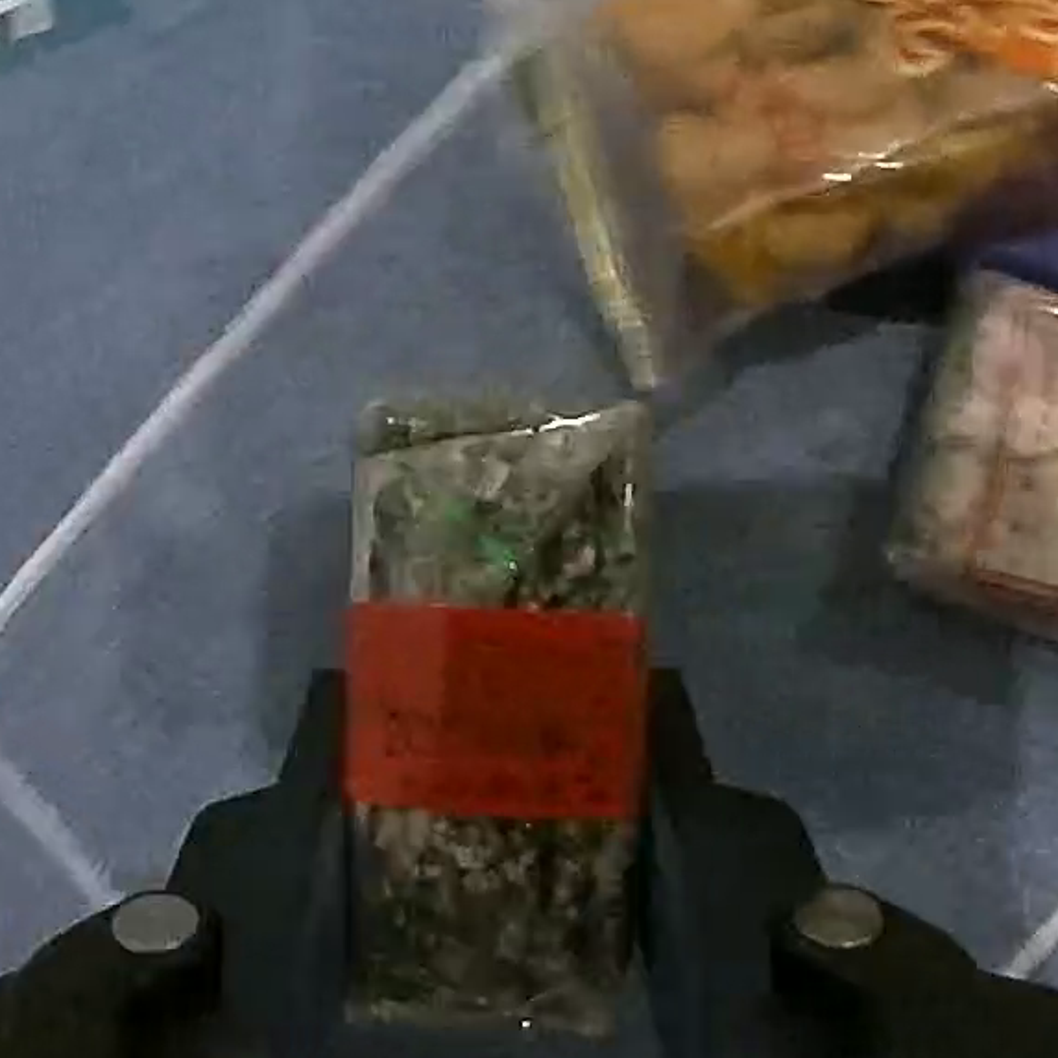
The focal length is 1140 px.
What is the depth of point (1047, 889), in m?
0.12
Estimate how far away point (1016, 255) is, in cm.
11.4
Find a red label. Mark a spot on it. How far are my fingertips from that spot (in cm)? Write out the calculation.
Where the fingertips would meet: pixel (497, 715), depth ≈ 13.1 cm
Red label: pixel (499, 715), depth ≈ 9.8 cm
Forward = object depth − fingertip depth = 9.8 − 13.1 = -3.3 cm
Right of the fingertips ≈ 0.0 cm
Down from the fingertips ≈ -0.9 cm
Straight-line distance = √(forward² + right² + down²) = √((-3.3)² + 0.0² + (-0.9)²) = 3.4 cm
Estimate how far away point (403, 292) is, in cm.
14.2
